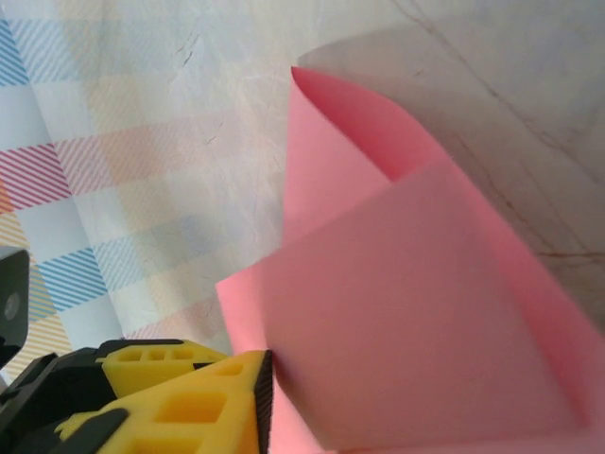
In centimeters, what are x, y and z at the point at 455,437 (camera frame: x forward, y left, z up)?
(5.6, -2.4, -3.2)

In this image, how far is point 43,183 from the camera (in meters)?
0.563

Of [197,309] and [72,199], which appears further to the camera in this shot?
[72,199]

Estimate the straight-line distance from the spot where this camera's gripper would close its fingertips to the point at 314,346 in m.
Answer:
0.009

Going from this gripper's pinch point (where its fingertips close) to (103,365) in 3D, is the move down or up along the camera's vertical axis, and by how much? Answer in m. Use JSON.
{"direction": "down", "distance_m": 0.026}

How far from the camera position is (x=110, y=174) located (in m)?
0.280

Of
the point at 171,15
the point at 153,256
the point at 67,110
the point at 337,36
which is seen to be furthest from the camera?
the point at 67,110

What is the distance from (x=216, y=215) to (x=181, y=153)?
33 millimetres

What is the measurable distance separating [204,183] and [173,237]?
2.71 inches

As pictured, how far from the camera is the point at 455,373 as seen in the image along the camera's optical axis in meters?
0.061

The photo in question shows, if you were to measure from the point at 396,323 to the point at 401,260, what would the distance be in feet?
0.039

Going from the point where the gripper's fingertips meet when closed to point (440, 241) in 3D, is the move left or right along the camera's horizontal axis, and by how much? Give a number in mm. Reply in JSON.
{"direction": "right", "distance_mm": 22}

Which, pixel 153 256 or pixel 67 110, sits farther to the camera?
pixel 67 110

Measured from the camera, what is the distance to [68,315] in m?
0.601

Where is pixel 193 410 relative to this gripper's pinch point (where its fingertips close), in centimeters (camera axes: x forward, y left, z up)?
(-2.2, 2.2, 0.0)

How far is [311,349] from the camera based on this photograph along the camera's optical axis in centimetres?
8.9

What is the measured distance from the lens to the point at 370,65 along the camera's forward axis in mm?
68

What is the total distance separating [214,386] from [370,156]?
0.174 ft

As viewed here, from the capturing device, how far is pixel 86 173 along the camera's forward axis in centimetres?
37.0

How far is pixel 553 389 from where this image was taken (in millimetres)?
52

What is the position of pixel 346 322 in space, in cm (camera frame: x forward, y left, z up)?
(7.9, -1.0, -2.0)

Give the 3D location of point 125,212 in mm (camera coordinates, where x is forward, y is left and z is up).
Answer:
(281, 131, 12)

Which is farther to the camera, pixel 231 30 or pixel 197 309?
pixel 197 309

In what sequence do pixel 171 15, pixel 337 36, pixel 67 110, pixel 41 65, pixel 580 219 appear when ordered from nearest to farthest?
pixel 580 219 → pixel 337 36 → pixel 171 15 → pixel 67 110 → pixel 41 65

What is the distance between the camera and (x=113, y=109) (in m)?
0.214

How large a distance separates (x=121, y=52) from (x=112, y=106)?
0.049 metres

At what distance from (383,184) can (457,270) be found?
21mm
